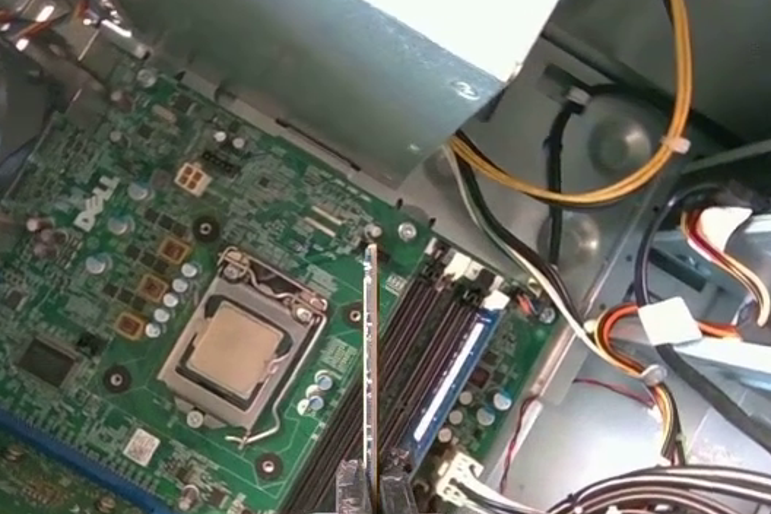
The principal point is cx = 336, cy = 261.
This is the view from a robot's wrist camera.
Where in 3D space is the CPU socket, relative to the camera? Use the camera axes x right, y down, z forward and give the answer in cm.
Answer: -3.7, 3.2, 24.6
